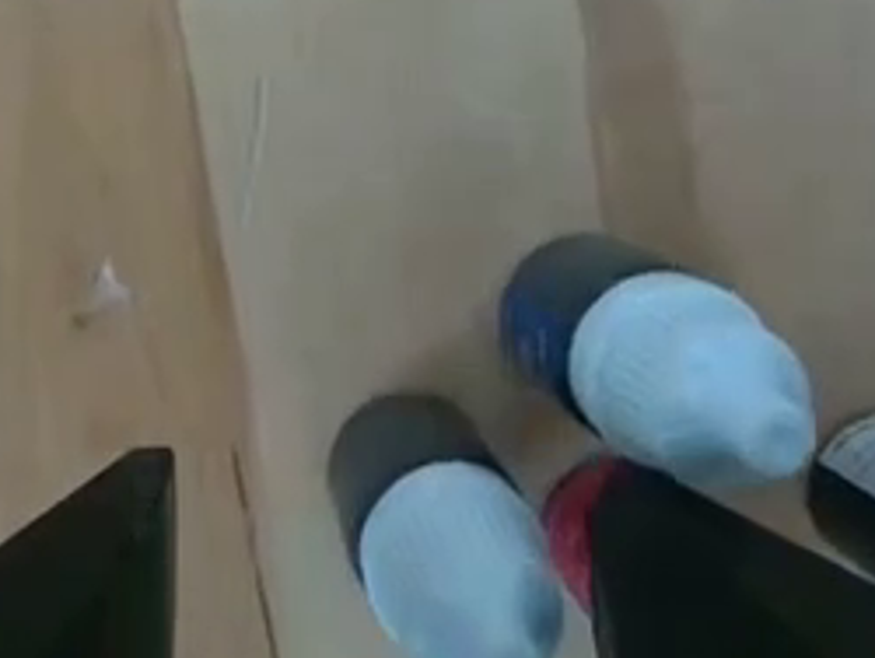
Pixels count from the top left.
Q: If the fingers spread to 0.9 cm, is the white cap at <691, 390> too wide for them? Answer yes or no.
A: Yes.
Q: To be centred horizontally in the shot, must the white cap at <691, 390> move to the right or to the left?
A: Left.
